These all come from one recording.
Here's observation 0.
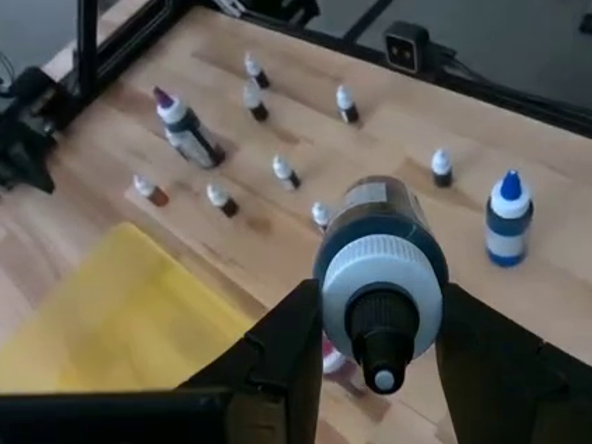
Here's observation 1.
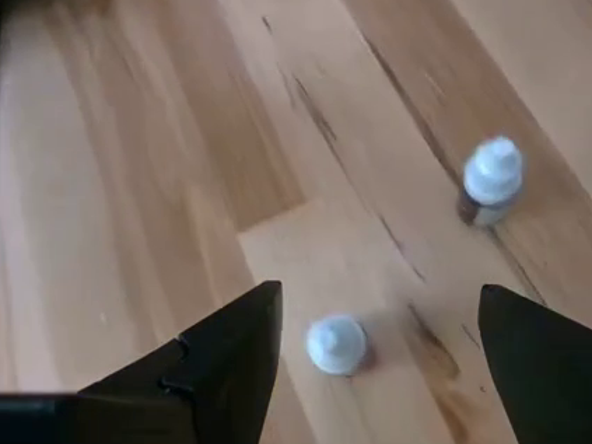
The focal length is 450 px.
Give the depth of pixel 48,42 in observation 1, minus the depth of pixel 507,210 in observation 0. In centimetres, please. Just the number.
-6.0
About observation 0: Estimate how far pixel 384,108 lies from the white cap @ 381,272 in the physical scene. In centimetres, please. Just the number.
46.8
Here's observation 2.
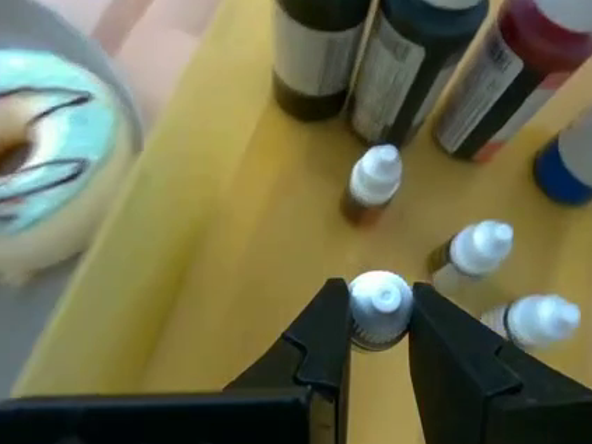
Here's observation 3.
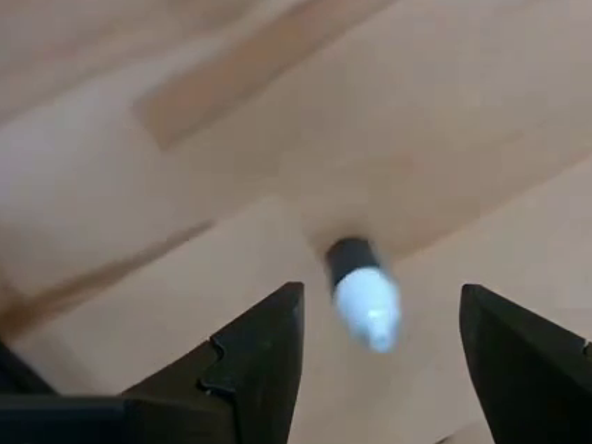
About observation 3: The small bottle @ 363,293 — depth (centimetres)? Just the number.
12.4
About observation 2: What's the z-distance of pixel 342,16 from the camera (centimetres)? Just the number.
14.5
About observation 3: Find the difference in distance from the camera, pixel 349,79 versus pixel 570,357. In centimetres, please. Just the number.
6.9
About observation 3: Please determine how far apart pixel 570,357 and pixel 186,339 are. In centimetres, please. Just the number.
12.8
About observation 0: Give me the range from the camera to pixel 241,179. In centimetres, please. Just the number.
56.0
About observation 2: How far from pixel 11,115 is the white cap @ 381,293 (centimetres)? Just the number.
14.6
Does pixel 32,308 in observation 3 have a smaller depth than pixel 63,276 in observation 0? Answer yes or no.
yes
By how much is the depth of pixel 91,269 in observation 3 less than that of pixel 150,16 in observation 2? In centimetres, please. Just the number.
6.8
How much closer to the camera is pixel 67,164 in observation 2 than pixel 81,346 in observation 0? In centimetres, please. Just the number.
35.5
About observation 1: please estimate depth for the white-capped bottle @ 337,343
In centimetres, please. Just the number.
12.6
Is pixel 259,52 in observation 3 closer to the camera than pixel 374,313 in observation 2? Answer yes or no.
no
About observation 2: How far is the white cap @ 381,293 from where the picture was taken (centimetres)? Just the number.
9.6
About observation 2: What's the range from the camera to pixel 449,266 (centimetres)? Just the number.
16.8
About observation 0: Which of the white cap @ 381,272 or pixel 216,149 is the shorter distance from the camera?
white cap @ 381,272
